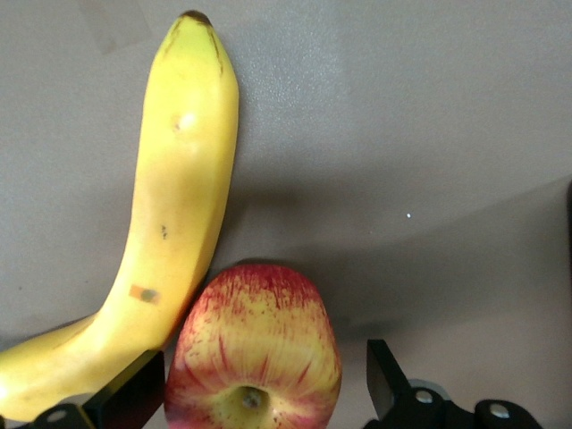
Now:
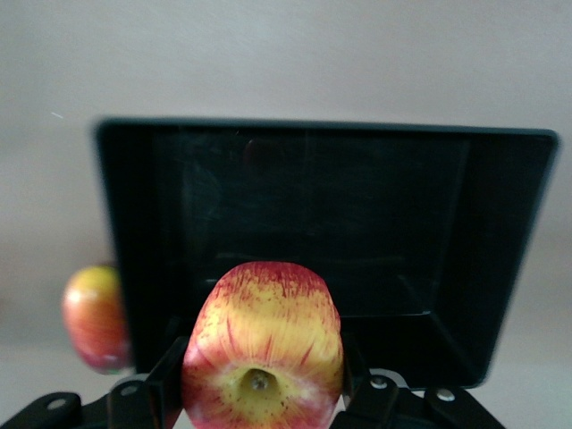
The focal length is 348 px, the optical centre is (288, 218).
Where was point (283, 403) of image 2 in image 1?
moved
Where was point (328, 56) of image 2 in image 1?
out of view
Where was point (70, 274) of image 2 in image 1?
out of view
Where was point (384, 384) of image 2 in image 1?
on the gripper
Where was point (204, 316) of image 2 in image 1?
moved
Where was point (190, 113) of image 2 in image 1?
out of view
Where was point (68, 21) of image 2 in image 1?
[429, 47]
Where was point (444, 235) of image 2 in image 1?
out of view
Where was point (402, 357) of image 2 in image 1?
out of view
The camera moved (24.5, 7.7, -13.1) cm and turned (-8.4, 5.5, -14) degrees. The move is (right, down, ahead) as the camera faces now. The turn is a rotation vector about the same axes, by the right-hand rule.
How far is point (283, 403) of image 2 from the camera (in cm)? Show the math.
In image 1: it moved, so can't triangulate
Depth ≈ 13.0 cm
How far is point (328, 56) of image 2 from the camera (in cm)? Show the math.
In image 1: out of view, so can't triangulate
Depth ≈ 30.2 cm
